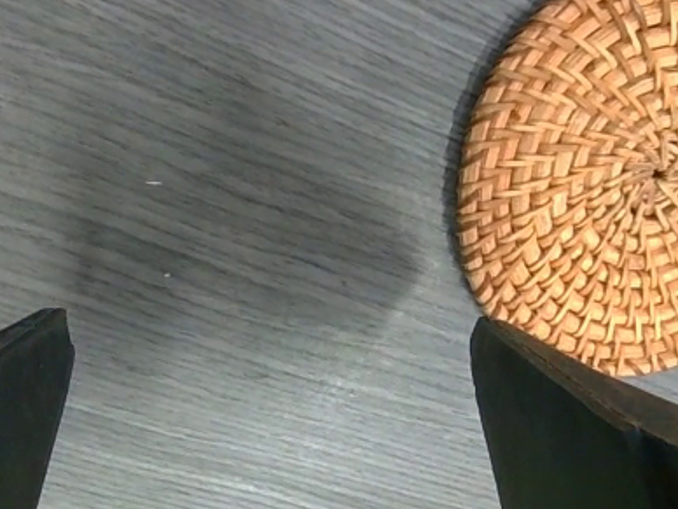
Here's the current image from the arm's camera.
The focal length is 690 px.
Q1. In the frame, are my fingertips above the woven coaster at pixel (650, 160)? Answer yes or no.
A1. No.

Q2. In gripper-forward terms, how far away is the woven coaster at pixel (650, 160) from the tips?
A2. Roughly 4.2cm ahead of the tips.

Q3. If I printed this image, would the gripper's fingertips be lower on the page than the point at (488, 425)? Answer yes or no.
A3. No.

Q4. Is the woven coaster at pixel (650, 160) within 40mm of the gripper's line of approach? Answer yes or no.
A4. no

